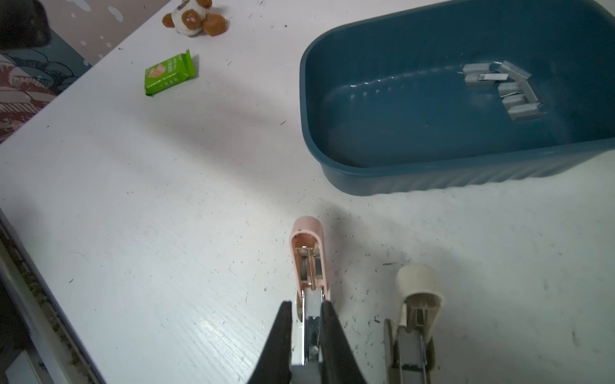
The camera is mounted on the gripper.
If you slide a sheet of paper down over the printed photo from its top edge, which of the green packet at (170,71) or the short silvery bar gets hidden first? The green packet.
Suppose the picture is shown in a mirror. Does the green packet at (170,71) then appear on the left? No.
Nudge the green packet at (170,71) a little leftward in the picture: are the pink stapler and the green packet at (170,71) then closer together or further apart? Further apart.
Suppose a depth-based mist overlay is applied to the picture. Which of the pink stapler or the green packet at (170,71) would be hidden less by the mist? The pink stapler.
